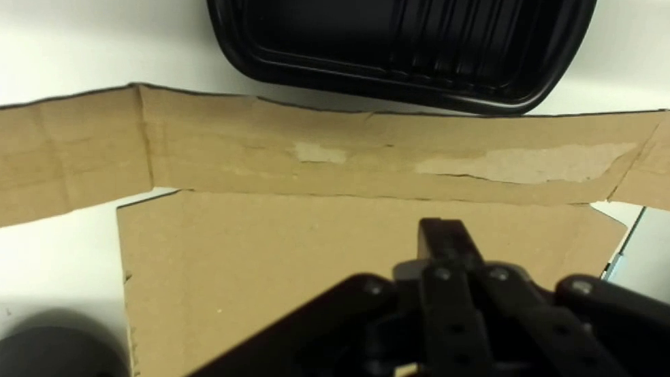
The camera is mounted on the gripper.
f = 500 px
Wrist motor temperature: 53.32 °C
Q1. need distance the black tray at x=386, y=25 to point x=118, y=167
A1. About 8.5 inches

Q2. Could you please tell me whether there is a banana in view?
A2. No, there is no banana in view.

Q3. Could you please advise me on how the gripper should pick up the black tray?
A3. Grip the tray gently by its raised rim and lift it slowly while keeping it level.

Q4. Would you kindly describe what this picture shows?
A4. A dark gripper reaches over pieces of brown cardboard on a white surface, with a black tray at the top and a dark rounded object at the lower left.

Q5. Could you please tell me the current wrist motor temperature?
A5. 53.32 °C

